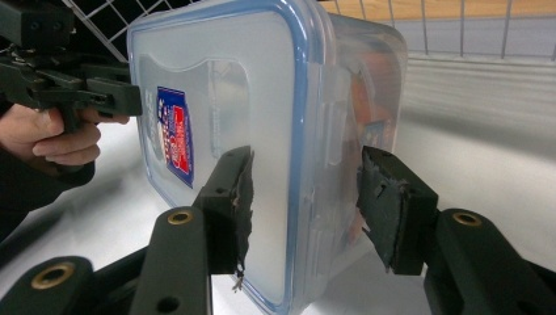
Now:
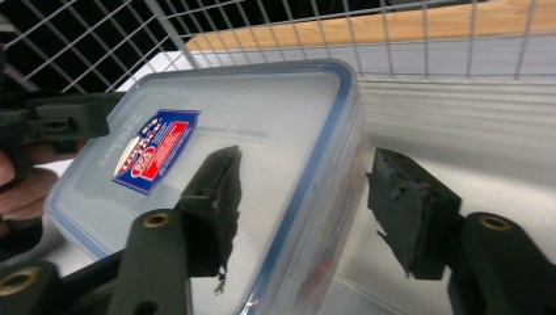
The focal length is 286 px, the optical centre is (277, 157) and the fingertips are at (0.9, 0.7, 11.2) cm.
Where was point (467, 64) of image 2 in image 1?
[552, 46]
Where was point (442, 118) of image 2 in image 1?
[514, 101]
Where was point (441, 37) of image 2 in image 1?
[526, 15]
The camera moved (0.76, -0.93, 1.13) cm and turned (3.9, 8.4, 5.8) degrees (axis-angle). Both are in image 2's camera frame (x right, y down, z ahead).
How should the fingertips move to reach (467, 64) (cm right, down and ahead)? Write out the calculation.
Same point in image 1: (552, 46)
Lens distortion: small
Without the rotation = (552, 46) rotated by (-3.9, -8.4, -5.8) degrees = (466, 57)
Shift in y = 57 - 64 = -7 px, too small to triangulate
Depth ≈ 21.1 cm
Right of the camera ≈ 14.2 cm
Down from the camera ≈ -6.9 cm
Offset = (right, down, depth) - fingertips = (14.2, -6.9, 21.1) - (0.9, 0.7, 11.2) = (13.3, -7.6, 9.9) cm
If I closed now, would that point be between the fingertips? no
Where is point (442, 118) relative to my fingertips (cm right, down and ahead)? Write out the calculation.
Same point in image 1: (514, 101)
Lens distortion: small
Without the rotation = (514, 101) rotated by (-3.9, -8.4, -5.8) degrees = (443, 106)
Shift in y = 106 - 118 = -12 px
Pixels from centre = 106 - 157 = -51 px
Depth = (focal length · move down - pixels from centre · move ahead) / shift = (286 · (-0.93) - (-51) · 1.13) / (-12) = (-265.98 - (-57.63)) / (-12) = -208.35 / (-12) = 17.4 cm
Right of the camera = (x - centre x) · depth / focal length = (442 - 277) · 17.4 / 286 = 10.0 cm
Down from the camera = (y - centre y) · depth / focal length = (118 - 157) · 17.4 / 286 = -2.4 cm
Offset = (right, down, depth) - fingertips = (10.0, -2.4, 17.4) - (0.9, 0.7, 11.2) = (9.1, -3.1, 6.2) cm
If I closed now, would that point be between the fingertips? no
